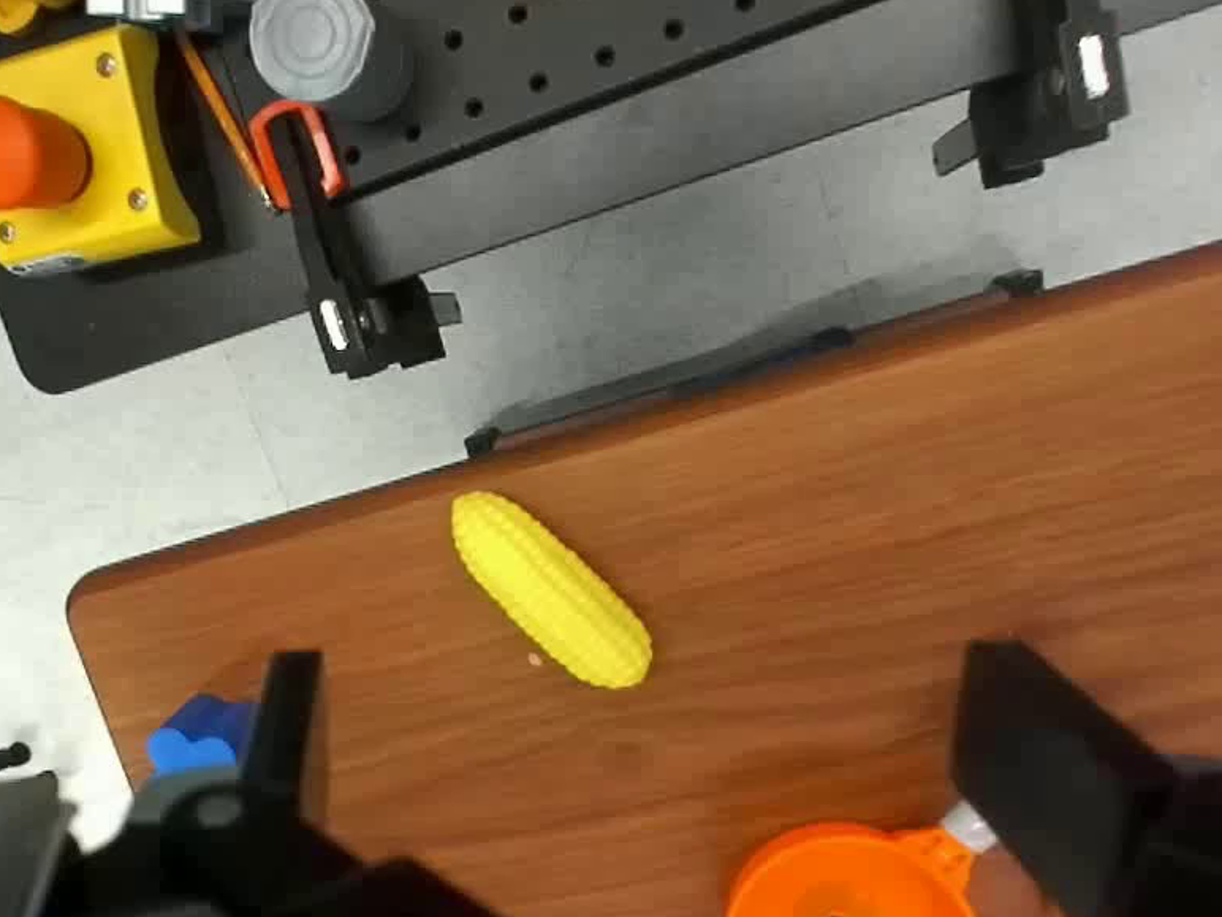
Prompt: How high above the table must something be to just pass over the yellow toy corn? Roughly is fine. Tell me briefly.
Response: Its top is 3 centimetres up.

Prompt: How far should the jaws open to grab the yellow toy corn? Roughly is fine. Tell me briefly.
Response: I'd put it at 3 centimetres.

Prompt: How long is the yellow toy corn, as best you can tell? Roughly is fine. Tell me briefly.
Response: Looks like 9 centimetres.

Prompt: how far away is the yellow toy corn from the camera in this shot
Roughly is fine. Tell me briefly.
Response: That's 42 centimetres.

